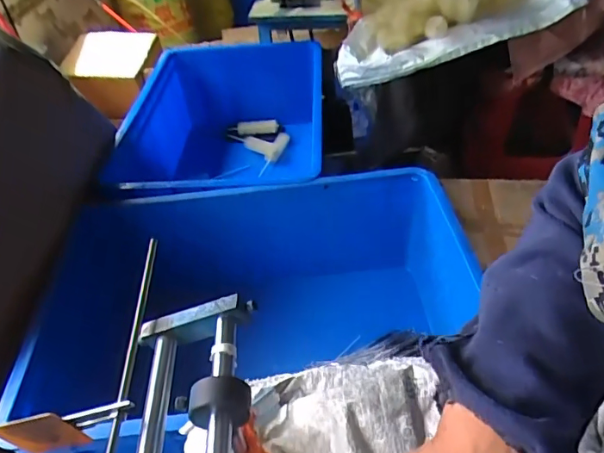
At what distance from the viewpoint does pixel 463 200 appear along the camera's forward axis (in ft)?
3.797

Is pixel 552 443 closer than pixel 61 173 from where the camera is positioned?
Yes

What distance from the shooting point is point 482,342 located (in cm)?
29.6

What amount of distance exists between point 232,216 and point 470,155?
80.9cm

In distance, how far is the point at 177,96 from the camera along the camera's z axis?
4.024ft

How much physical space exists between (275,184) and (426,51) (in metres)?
0.524

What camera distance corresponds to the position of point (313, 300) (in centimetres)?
100.9

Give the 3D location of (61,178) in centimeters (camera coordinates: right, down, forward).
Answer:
(-38.7, -7.7, 77.8)

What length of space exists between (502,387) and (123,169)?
2.657 ft

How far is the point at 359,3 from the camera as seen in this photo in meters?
1.138

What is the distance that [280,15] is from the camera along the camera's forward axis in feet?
4.181

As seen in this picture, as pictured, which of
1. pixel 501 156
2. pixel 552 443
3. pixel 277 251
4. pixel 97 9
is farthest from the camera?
pixel 97 9

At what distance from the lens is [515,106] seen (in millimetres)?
1308

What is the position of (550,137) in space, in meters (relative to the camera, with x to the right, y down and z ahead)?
(0.732, -0.263, 1.426)

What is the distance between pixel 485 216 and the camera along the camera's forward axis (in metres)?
1.134

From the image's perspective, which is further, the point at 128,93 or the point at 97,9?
the point at 97,9

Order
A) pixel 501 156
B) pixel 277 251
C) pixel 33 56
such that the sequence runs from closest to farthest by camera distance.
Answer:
pixel 33 56 → pixel 277 251 → pixel 501 156

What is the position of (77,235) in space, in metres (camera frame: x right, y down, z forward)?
(-0.384, 0.015, 0.826)

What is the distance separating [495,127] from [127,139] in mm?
942

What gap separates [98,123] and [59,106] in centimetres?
11.1

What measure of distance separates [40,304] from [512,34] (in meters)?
1.072

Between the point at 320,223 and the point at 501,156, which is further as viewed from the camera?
the point at 501,156

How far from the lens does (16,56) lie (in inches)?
27.84
